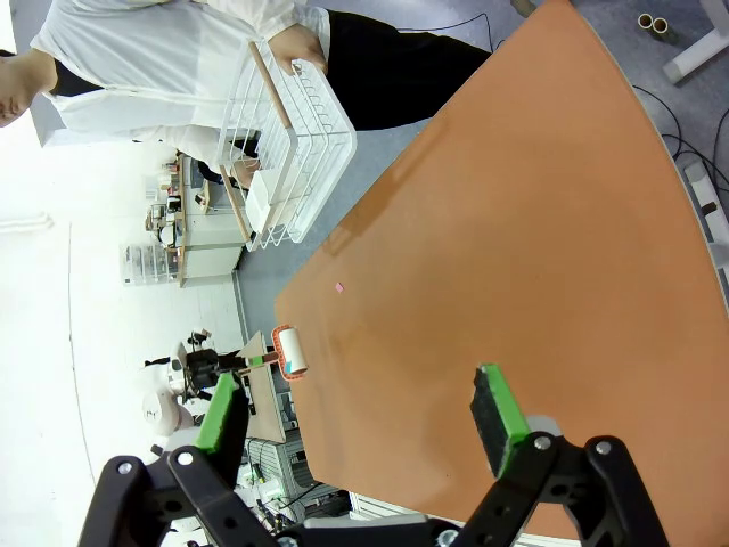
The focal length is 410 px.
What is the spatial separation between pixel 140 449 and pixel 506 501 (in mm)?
3781

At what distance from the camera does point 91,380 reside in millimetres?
2980

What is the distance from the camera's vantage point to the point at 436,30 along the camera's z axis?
5.110ft

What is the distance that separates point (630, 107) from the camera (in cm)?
31.1

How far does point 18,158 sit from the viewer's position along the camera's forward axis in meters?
2.563

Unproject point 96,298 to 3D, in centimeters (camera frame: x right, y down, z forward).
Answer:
(-249.0, 15.2, 325.5)

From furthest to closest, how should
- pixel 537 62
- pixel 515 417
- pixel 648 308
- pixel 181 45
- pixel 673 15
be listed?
pixel 673 15, pixel 181 45, pixel 537 62, pixel 648 308, pixel 515 417

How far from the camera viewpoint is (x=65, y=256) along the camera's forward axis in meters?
3.216

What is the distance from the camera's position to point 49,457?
2.516 metres

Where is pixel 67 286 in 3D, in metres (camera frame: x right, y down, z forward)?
(-2.766, 0.046, 3.137)

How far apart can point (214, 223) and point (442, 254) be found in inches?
128.47

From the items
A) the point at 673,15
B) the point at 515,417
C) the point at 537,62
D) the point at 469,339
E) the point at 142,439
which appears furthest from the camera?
the point at 142,439

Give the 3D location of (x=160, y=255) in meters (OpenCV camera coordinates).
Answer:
(-2.025, -0.254, 3.725)

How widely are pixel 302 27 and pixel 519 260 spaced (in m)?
0.510

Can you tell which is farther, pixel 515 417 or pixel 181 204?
pixel 181 204

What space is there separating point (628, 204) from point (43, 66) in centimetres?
92.6

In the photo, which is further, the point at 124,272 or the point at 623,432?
the point at 124,272

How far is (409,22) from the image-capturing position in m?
1.713

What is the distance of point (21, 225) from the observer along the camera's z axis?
294.9cm

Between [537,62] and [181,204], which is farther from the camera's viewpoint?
[181,204]

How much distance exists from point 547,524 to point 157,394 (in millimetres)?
874

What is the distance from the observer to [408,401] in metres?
0.698

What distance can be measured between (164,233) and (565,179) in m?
3.733
